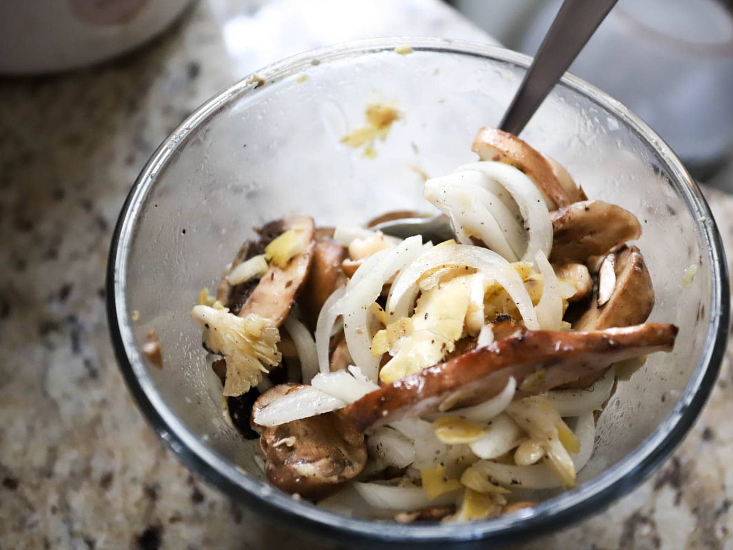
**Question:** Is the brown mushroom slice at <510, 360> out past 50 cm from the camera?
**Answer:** no

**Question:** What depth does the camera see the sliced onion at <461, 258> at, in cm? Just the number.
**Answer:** 26.7

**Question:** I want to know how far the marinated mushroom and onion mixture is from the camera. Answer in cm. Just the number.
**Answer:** 25.0

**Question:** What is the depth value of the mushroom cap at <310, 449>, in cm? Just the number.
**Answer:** 26.0

